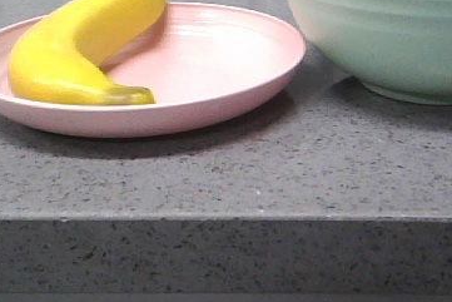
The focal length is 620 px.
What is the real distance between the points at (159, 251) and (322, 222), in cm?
6.9
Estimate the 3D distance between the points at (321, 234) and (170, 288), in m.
0.069
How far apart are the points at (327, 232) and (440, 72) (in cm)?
10.6
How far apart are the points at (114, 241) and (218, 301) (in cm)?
6.4
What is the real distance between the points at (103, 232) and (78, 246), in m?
0.013
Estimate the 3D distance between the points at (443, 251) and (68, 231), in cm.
15.5
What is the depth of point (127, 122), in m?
0.283
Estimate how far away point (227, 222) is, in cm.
25.3
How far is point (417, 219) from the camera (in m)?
0.252
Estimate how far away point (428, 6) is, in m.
0.281
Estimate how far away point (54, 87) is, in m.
0.290
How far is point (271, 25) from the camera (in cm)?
42.3
